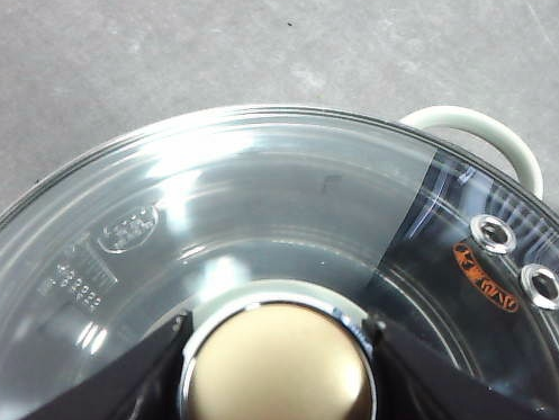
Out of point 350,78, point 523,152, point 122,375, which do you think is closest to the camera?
point 122,375

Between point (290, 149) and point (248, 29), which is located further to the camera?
point (248, 29)

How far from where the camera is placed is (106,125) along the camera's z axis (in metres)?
0.364

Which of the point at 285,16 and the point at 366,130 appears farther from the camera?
the point at 285,16

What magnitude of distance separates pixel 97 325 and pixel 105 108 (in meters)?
0.221

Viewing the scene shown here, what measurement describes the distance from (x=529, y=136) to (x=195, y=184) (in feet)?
0.888

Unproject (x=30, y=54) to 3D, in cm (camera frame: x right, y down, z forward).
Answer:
(-18.8, -11.7, 39.2)

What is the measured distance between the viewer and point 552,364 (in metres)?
0.177

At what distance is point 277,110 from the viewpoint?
205 mm

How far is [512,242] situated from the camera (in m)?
0.190

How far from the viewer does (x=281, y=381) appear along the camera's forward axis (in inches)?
3.97

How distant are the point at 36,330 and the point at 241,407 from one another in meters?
0.112

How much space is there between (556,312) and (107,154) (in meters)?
0.172

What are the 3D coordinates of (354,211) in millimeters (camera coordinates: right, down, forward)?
(30, 0, 205)

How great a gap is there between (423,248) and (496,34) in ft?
0.920

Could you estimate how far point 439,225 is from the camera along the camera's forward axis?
0.650 ft

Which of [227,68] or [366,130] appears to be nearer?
[366,130]

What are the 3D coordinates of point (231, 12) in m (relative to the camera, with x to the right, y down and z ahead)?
(-0.039, -0.157, 0.413)

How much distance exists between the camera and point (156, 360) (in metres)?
0.102

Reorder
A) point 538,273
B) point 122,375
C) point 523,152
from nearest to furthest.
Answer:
point 122,375
point 538,273
point 523,152

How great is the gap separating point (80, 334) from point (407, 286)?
127 mm

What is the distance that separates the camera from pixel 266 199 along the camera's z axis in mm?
205

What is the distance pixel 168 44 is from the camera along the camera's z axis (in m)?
0.398
